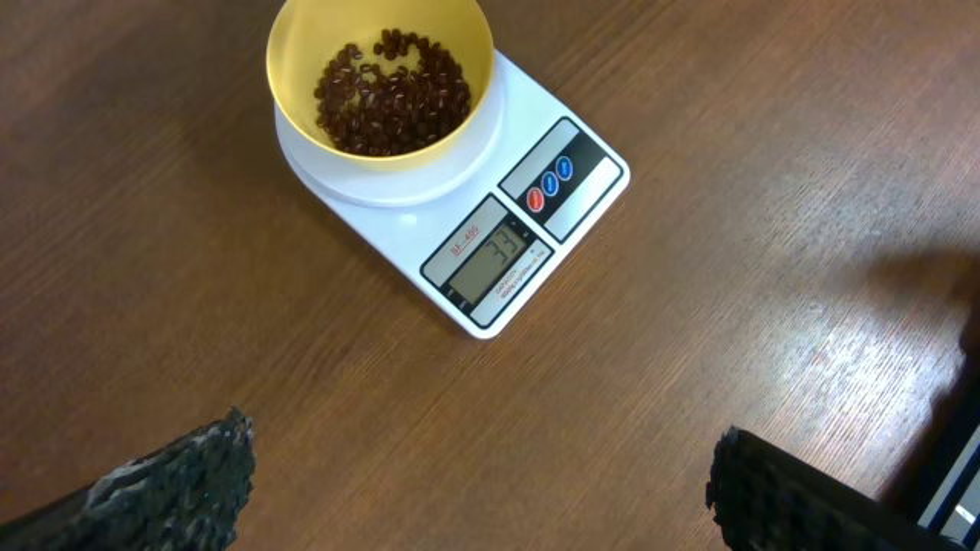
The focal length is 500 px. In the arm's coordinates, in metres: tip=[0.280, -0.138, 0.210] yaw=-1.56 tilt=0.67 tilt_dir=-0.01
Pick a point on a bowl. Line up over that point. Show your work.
Bowl: at (317, 23)
Where the gripper would land: (482, 406)
Offset right in the image: about -0.098 m
Offset up in the image: about 0.213 m
Image right, in the arm's axes = (cos(yaw), sin(yaw)) = (cos(-1.56), sin(-1.56)) = (0.011, -1.000)
Image up, in the arm's axes = (-sin(yaw), cos(yaw)) = (1.000, 0.011)
Move = offset right * image right + offset up * image up = -0.098 * (0.011, -1.000) + 0.213 * (1.000, 0.011) = (0.212, 0.100) m
New position = tip + move = (0.280, -0.138) + (0.212, 0.100) = (0.492, -0.038) m
Distance to move = sqrt(0.212^2 + 0.100^2) = 0.234 m
Lined up to begin with (within 0.02 m)? 0.234 >= 0.02, so no
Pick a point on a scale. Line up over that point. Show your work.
Scale: at (478, 219)
Where the gripper would land: (482, 406)
Offset right in the image: about -0.004 m
Offset up in the image: about 0.114 m
Image right, in the arm's axes = (cos(yaw), sin(yaw)) = (cos(-1.56), sin(-1.56)) = (0.011, -1.000)
Image up, in the arm's axes = (-sin(yaw), cos(yaw)) = (1.000, 0.011)
Move = offset right * image right + offset up * image up = -0.004 * (0.011, -1.000) + 0.114 * (1.000, 0.011) = (0.114, 0.005) m
New position = tip + move = (0.280, -0.138) + (0.114, 0.005) = (0.394, -0.133) m
Distance to move = sqrt(0.114^2 + 0.005^2) = 0.114 m
Lined up to begin with (within 0.02 m)? 0.114 >= 0.02, so no
